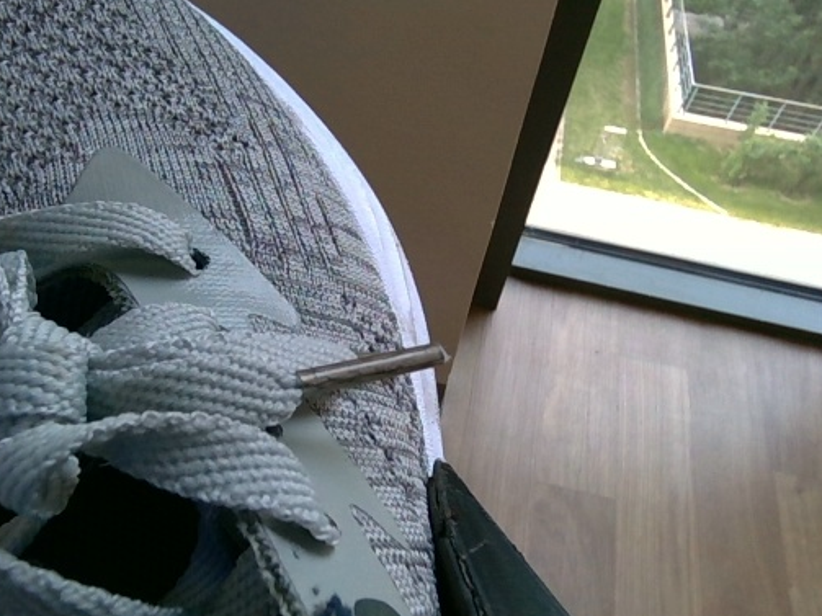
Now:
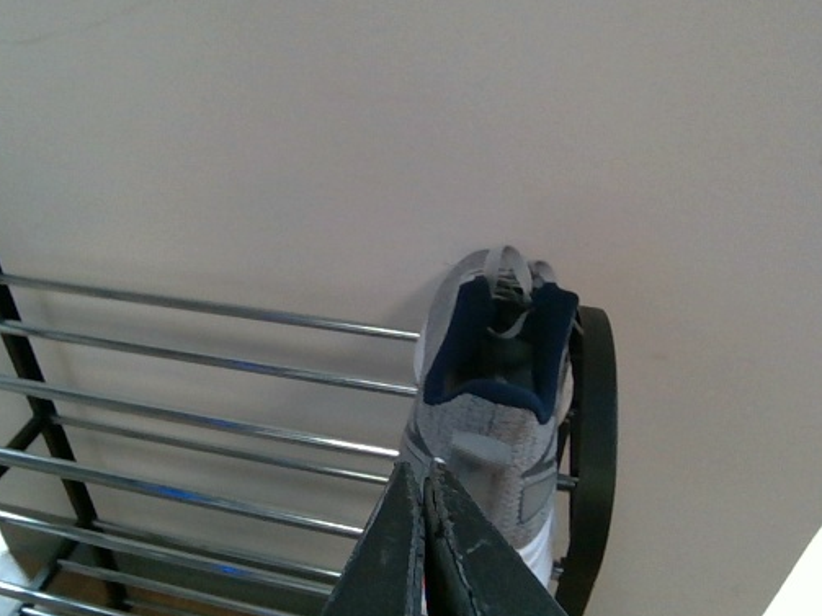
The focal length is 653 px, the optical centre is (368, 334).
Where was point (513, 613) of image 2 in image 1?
on the gripper
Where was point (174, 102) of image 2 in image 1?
out of view
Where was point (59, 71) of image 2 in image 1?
out of view
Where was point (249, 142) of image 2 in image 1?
out of view
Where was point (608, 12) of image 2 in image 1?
out of view
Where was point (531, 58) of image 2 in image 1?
out of view
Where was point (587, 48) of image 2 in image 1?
out of view
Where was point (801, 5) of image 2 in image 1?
out of view
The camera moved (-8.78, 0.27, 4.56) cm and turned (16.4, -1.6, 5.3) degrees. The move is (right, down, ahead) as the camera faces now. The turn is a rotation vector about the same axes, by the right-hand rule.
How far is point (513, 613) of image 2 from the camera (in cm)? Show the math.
Match in image 1: it moves with the camera, so can't triangulate
Depth by eye: about 6.7 cm
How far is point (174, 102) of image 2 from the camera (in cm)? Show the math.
Match in image 1: out of view, so can't triangulate
Depth by eye: about 47.2 cm
